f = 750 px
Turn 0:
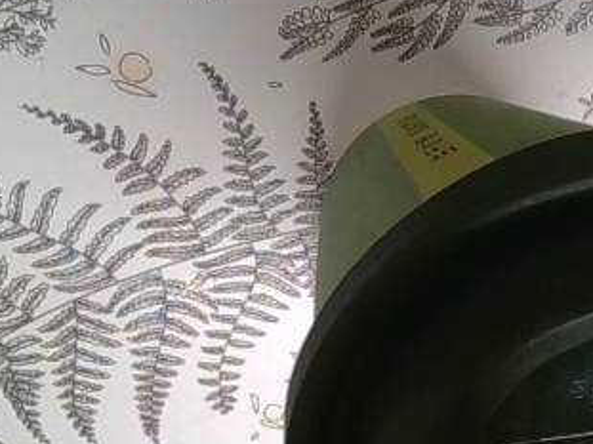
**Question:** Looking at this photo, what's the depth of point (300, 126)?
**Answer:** ~19.3 cm.

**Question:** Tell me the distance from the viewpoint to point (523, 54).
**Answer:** ~18.8 cm.

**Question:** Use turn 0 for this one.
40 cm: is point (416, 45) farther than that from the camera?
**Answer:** No.

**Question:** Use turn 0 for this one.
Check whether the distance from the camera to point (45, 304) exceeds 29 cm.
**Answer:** No.

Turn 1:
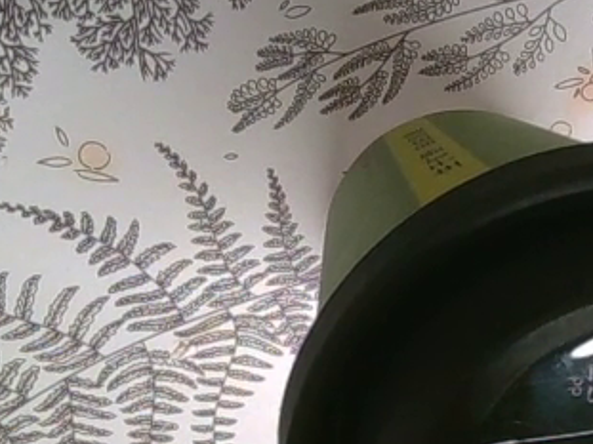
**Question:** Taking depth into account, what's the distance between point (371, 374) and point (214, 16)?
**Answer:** ~11.8 cm.

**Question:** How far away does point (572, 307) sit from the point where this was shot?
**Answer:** ~7.5 cm.

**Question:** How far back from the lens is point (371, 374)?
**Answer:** ~9.0 cm.

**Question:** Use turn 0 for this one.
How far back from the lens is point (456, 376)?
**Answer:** ~7.7 cm.

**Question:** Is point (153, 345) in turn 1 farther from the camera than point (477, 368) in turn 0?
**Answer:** Yes.

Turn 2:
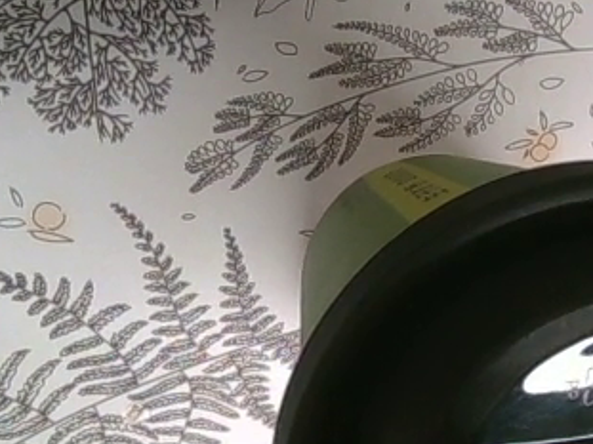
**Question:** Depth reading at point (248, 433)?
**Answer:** ~21.2 cm.

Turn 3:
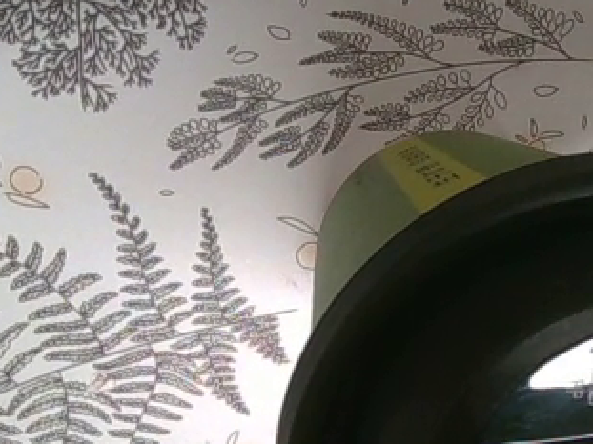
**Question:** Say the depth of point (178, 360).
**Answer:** ~20.9 cm.

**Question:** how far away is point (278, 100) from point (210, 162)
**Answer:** ~2.4 cm.

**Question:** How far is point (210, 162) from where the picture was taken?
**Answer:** ~19.3 cm.

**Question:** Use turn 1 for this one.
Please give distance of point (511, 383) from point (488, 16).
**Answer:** ~13.0 cm.

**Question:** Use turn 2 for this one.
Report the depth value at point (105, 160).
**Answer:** ~19.1 cm.

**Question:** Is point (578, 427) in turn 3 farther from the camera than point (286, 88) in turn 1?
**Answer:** No.

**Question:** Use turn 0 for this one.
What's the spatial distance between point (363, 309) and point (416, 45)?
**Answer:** ~11.6 cm.

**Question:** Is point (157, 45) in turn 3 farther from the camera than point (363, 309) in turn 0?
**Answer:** Yes.

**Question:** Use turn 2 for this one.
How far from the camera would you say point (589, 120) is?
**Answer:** ~19.7 cm.

